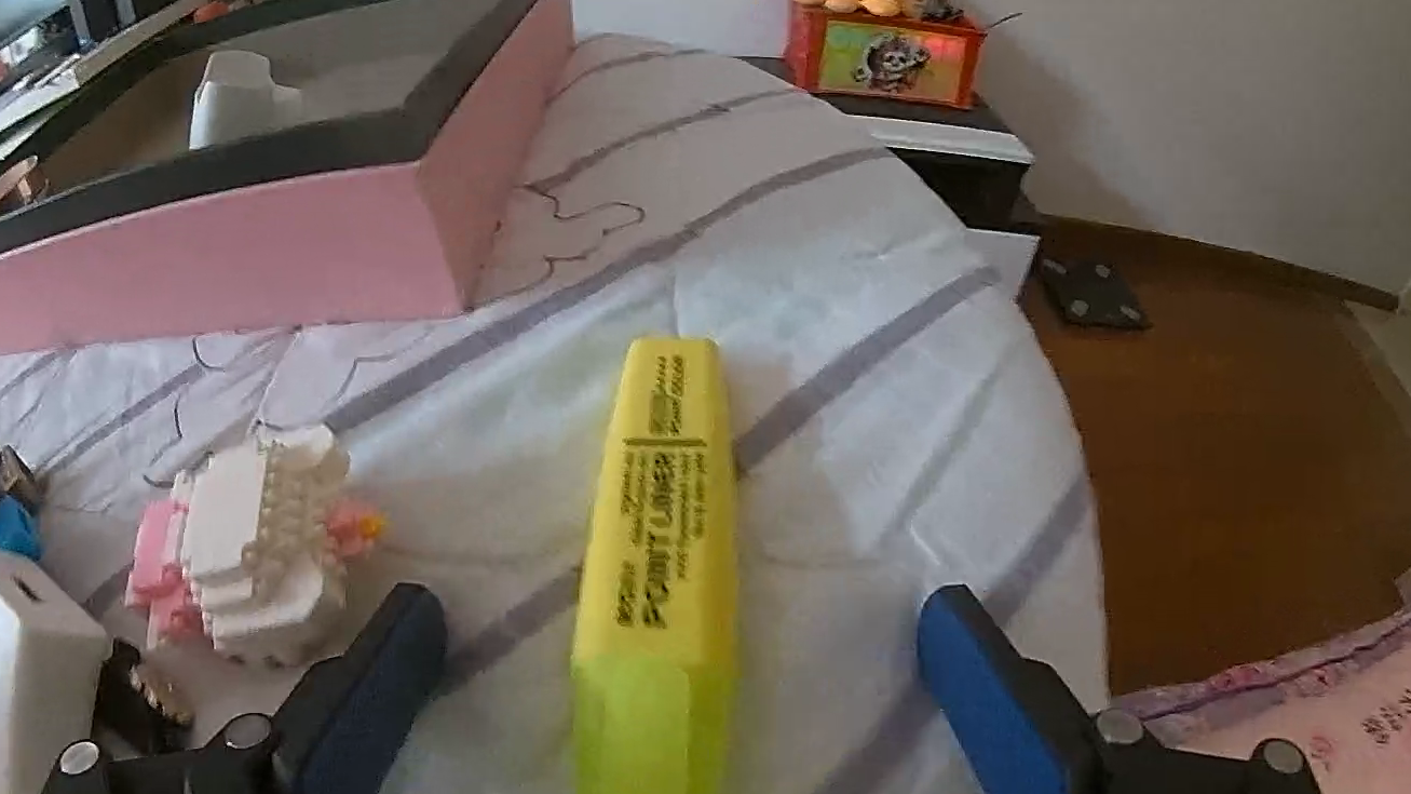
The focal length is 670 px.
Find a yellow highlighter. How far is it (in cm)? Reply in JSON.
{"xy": [656, 614], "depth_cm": 9.7}
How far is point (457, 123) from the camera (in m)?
0.153
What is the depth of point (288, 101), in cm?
19.0
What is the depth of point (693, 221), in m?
0.190
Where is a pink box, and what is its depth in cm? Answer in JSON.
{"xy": [368, 210], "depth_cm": 14.1}
